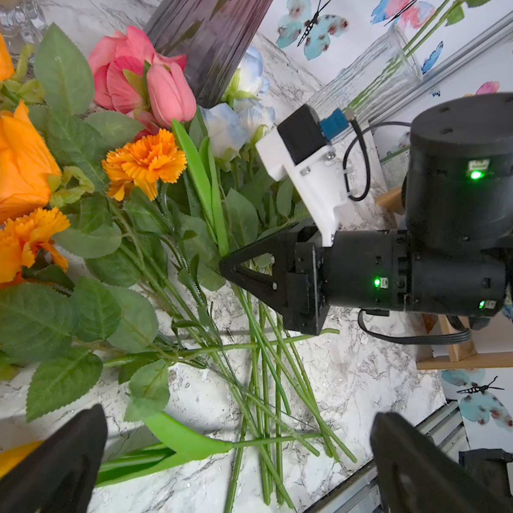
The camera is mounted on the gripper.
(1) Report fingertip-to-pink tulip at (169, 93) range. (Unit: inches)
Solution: approx. 8.6 in
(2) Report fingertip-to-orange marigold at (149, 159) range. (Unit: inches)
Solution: approx. 7.3 in
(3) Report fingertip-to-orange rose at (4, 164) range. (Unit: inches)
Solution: approx. 7.9 in
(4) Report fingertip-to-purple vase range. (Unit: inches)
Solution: approx. 11.9 in
